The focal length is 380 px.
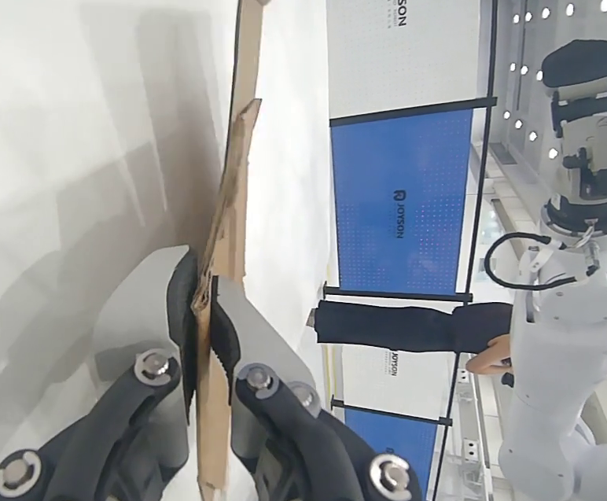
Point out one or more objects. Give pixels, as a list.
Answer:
- carton (237, 175)

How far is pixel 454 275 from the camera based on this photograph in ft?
10.744

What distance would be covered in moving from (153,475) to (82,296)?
0.067 m

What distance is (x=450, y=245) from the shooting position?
317.4cm

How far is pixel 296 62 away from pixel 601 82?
0.881 ft

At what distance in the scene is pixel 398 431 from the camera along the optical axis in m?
3.881

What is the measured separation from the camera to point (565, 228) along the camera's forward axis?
42.7 centimetres

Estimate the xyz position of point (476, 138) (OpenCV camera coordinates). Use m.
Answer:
(1.133, -0.743, 2.885)

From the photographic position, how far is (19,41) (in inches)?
3.59

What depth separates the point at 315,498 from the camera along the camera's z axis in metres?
0.061

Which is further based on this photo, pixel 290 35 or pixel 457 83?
pixel 457 83

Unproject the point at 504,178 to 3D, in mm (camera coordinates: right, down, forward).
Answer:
(3186, -1149, 7025)

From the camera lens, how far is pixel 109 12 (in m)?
0.127

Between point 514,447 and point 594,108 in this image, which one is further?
point 514,447

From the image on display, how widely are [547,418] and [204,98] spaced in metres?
0.564

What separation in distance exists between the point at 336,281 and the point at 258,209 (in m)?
3.301

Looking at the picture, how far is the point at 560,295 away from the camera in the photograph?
45.2cm

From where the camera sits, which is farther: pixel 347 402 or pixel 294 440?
pixel 347 402
